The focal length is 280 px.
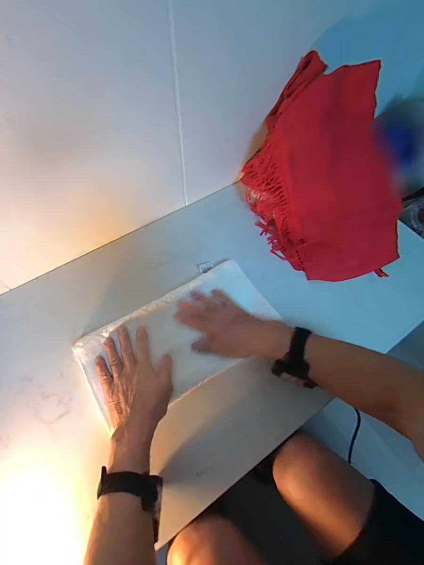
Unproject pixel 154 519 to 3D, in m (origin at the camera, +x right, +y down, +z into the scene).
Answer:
(-0.072, 0.297, 0.354)

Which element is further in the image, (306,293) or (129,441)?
(306,293)

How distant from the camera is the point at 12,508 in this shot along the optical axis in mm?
376

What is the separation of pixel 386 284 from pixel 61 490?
0.660 meters

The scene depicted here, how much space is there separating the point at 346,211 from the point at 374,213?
5.3 cm

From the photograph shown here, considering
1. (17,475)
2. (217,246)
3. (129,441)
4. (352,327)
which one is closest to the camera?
(129,441)

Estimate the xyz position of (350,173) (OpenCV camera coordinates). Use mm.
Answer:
(262, -206, 533)

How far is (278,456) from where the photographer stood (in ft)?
1.381

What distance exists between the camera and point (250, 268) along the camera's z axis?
0.586 m

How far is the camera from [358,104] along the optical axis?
509 millimetres

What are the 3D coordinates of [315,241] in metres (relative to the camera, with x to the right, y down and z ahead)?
(0.215, -0.086, 0.589)

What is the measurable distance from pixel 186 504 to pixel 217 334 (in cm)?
24.1

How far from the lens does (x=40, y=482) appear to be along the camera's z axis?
392 mm

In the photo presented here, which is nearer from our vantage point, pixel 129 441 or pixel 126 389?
pixel 129 441

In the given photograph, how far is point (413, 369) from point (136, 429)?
34.6 cm

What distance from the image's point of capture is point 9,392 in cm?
45.1

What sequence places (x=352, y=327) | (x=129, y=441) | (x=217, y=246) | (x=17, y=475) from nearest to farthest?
1. (x=129, y=441)
2. (x=17, y=475)
3. (x=352, y=327)
4. (x=217, y=246)

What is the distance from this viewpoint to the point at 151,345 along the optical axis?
0.478 metres

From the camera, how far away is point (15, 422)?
1.413 feet

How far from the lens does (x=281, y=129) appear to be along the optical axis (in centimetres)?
50.4

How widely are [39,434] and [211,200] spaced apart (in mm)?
528

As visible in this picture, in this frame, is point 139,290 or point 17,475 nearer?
point 17,475

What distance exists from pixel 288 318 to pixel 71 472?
1.425 feet
